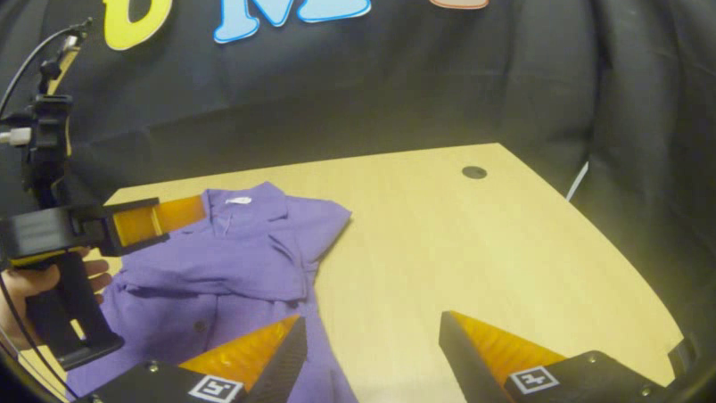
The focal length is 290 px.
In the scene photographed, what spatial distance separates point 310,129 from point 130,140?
1.790ft

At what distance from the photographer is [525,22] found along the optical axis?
456 millimetres

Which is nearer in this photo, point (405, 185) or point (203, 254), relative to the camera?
point (203, 254)

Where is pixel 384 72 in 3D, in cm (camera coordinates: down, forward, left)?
(-31.8, 56.3, -5.7)

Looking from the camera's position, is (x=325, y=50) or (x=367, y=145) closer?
(x=325, y=50)

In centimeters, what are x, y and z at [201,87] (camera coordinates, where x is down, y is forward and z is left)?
(-30.3, 55.9, 37.9)

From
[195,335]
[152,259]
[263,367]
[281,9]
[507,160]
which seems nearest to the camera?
[263,367]

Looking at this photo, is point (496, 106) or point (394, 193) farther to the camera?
point (496, 106)

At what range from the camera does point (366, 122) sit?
63.4cm

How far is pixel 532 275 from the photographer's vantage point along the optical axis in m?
0.317

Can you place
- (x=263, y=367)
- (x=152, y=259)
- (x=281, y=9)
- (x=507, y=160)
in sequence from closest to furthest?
(x=263, y=367) → (x=152, y=259) → (x=281, y=9) → (x=507, y=160)

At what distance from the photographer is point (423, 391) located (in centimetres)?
21.6

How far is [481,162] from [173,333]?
674mm

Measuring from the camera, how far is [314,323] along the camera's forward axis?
28.7cm

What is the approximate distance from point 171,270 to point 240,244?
0.117 m

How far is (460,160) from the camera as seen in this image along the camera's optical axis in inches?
24.23

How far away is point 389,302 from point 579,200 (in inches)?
26.94

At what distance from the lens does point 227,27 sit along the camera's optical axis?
0.481m

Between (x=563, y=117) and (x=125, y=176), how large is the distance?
1259 millimetres

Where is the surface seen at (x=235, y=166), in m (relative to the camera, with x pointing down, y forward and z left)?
(-0.100, 0.680, 0.313)

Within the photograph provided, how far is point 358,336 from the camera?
11.19 inches

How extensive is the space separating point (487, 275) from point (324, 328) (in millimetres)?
216

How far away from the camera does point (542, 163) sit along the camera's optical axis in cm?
64.9
